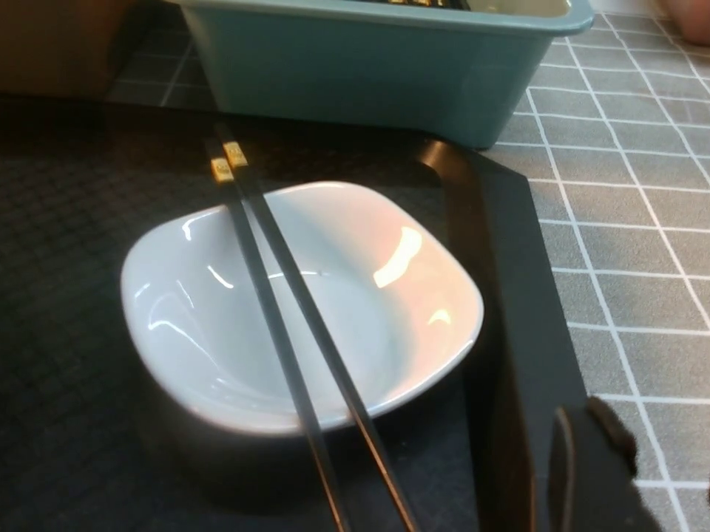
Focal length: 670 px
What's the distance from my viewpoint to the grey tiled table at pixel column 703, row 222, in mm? Maybe 364 millimetres.
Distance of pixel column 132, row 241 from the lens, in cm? Its depth is about 32.5 centimetres.
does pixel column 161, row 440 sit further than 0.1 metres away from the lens Yes
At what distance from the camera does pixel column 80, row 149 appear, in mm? I'd estimate 376 millimetres.
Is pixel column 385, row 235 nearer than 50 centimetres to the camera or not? Yes
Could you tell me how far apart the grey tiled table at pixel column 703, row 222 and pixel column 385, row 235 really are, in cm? About 19.6 centimetres, straight-line.
